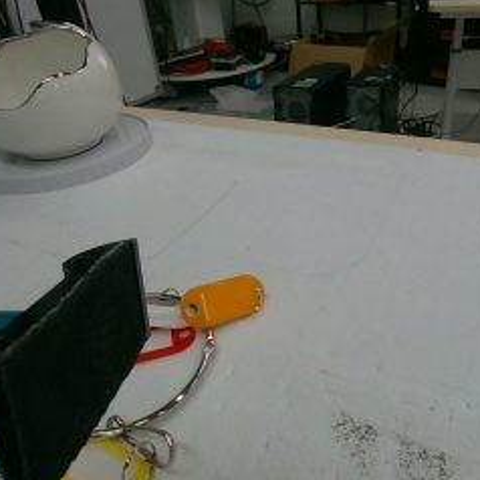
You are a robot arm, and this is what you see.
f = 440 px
> Which would leave less of the scene visible when the robot holds it up to its camera, the glossy white broken-eggshell bowl at column 37, row 95 or the orange tag at column 218, row 303?
the glossy white broken-eggshell bowl
> A case fits the orange tag at column 218, row 303 snugly. Would there be room to spare if the glossy white broken-eggshell bowl at column 37, row 95 were put in it instead?
no
